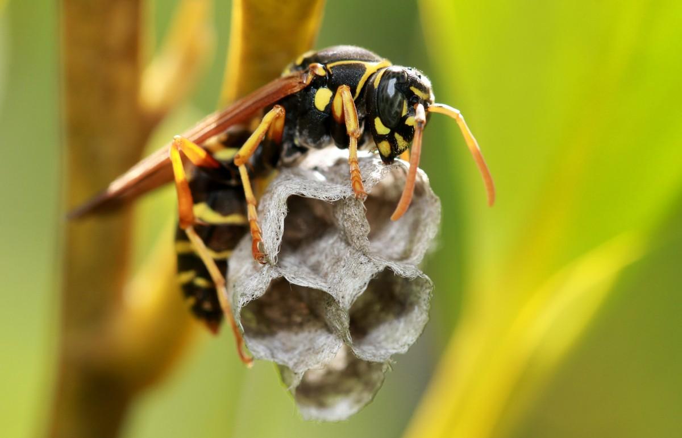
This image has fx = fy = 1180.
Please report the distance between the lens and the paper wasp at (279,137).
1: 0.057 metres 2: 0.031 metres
1
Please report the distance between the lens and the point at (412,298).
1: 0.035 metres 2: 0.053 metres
2
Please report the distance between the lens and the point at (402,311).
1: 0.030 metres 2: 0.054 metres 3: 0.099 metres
2
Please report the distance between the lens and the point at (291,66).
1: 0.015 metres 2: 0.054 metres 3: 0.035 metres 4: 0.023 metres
2
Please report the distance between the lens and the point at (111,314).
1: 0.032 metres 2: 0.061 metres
2
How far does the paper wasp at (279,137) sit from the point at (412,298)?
0.011 metres
